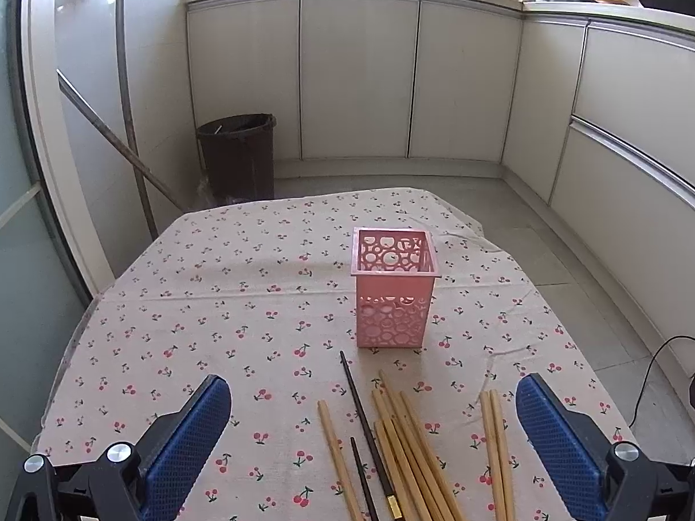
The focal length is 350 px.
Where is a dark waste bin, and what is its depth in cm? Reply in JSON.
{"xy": [236, 146], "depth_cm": 90.7}
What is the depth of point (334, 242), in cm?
50.1
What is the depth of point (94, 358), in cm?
31.4
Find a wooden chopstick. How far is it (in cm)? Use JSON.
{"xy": [351, 500], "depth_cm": 23.7}
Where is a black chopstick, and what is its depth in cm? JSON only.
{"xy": [370, 441], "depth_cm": 27.8}
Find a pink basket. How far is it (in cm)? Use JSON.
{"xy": [396, 272], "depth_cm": 29.7}
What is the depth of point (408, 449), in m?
0.27
